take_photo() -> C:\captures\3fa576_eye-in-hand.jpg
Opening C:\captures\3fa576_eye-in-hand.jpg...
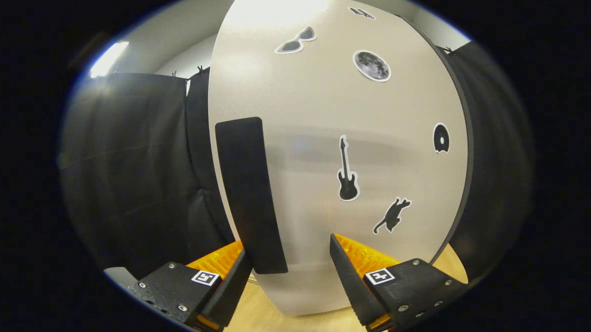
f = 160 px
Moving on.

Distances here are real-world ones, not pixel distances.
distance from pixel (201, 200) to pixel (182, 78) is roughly 43.0 in
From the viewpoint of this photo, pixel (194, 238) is 32.7 in away.
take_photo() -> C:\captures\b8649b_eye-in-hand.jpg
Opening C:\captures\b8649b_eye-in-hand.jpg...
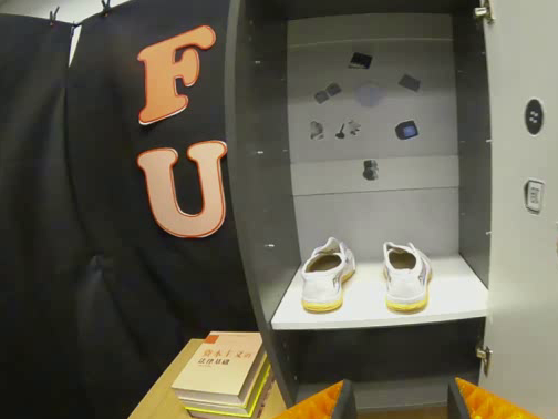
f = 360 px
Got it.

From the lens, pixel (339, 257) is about 23.7 in away.
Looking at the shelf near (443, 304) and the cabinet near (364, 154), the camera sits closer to the shelf.
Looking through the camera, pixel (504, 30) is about 12.5 in away.
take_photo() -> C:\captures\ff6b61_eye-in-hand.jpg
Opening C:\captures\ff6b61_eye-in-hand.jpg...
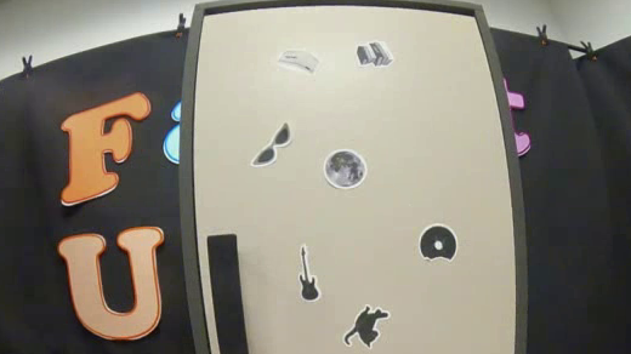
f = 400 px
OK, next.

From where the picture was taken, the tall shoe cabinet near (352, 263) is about 15.1 in away.
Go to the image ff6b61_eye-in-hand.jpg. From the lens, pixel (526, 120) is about 43.6 in away.
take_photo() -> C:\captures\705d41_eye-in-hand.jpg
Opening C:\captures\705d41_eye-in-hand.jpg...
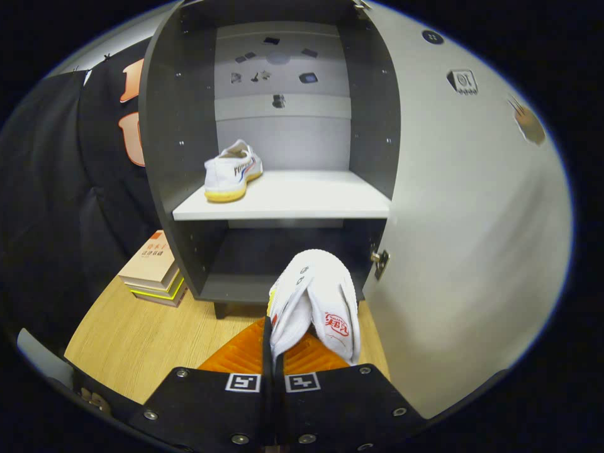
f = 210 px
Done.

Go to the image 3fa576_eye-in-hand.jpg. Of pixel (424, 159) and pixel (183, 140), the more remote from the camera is pixel (183, 140).
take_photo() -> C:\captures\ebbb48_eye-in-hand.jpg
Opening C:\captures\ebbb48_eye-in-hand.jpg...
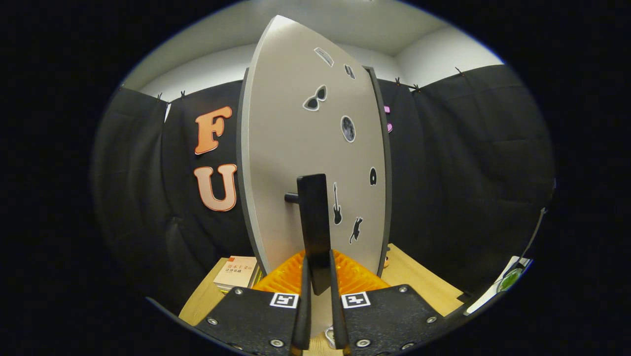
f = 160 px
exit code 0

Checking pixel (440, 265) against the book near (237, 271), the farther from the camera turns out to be pixel (440, 265).
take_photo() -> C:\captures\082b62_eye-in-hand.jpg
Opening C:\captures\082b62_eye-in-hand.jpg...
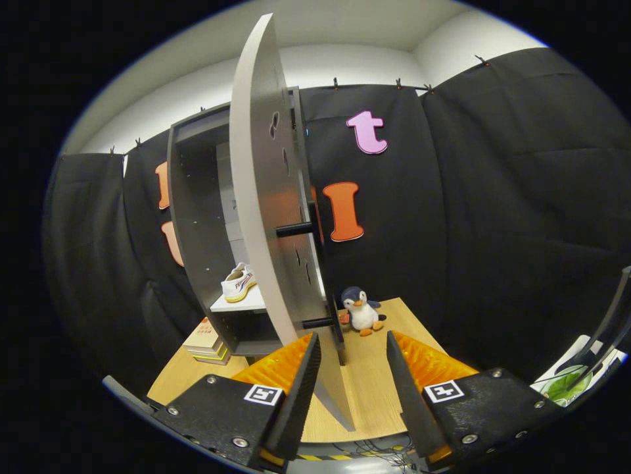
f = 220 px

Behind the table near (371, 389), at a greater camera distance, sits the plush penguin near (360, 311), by 13.5 in.
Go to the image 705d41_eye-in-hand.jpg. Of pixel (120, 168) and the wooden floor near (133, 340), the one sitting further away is pixel (120, 168).
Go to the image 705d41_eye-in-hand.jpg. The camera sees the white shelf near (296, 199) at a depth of 12.5 in.
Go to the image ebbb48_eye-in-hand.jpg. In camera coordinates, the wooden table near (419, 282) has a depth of 19.3 in.
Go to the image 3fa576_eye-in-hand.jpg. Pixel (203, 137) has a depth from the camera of 35.0 in.
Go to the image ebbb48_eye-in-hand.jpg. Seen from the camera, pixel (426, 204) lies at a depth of 38.7 in.
